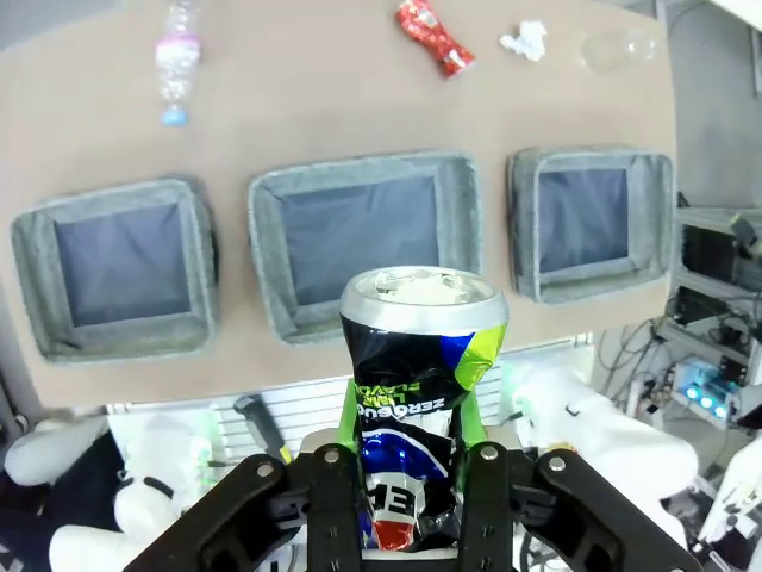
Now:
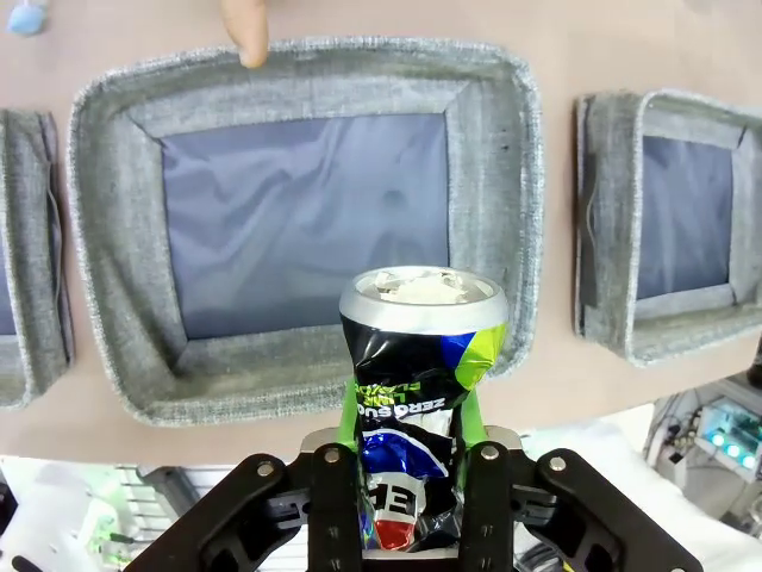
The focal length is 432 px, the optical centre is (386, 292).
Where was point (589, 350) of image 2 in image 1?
[526, 302]
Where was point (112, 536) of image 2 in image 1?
[209, 463]
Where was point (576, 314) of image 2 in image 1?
[513, 280]
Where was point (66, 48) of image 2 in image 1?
[204, 136]
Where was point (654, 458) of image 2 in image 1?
[633, 410]
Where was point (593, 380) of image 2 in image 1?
[530, 320]
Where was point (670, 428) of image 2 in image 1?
[646, 383]
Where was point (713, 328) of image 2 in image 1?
[604, 285]
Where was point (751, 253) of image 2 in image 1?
[645, 236]
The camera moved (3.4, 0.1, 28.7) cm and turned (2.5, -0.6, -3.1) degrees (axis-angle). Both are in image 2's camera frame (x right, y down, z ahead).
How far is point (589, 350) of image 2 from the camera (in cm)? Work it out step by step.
Match in image 1: (526, 302)
Lens distortion: too large to triangulate
Estimated depth: about 38.6 cm
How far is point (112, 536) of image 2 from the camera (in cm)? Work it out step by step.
Match in image 1: (209, 463)
Lens distortion: too large to triangulate
Estimated depth: about 45.9 cm
